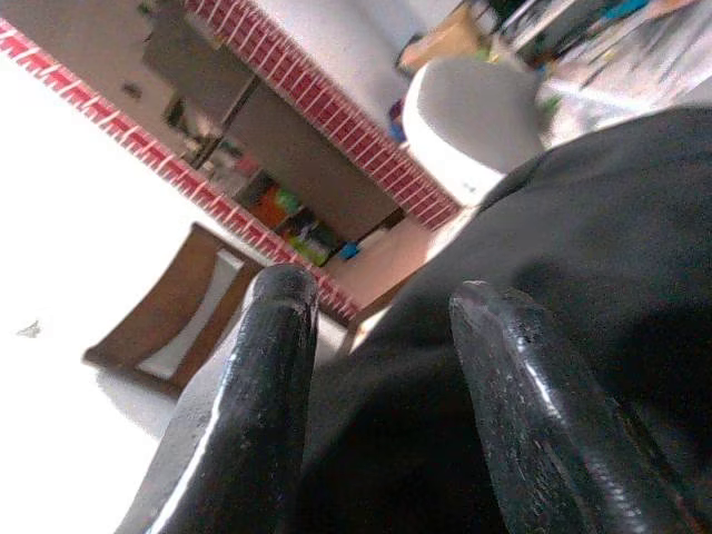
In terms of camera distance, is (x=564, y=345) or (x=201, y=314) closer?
(x=564, y=345)

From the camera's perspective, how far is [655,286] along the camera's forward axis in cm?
8.8

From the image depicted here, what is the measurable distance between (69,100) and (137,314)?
0.553 m

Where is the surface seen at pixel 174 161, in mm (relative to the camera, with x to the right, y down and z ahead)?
(-473, -267, 1146)

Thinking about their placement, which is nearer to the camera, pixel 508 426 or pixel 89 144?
pixel 508 426

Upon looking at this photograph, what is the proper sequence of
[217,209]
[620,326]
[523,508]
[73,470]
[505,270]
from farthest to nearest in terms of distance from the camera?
[217,209]
[73,470]
[505,270]
[620,326]
[523,508]

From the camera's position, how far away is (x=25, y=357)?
82.2 cm

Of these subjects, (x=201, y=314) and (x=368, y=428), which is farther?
(x=201, y=314)

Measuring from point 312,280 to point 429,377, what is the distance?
3.2 cm

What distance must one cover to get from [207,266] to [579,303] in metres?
1.017

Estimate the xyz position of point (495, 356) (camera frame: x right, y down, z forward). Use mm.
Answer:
(22, 14, 72)

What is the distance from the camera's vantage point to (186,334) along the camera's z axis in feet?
3.082

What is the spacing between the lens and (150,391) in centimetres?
83.8

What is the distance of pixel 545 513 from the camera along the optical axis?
58 millimetres

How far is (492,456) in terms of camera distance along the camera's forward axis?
75 mm

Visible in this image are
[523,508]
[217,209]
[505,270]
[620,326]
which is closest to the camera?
[523,508]

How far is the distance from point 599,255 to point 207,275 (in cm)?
100.4

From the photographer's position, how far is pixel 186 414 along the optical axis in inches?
2.27

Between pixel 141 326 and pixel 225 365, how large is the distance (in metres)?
0.939

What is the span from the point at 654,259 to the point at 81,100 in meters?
1.287

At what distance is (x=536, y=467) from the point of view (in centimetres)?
6.0

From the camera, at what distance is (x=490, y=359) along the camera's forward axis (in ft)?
0.244

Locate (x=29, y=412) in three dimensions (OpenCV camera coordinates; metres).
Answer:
(-0.586, 0.257, 0.799)
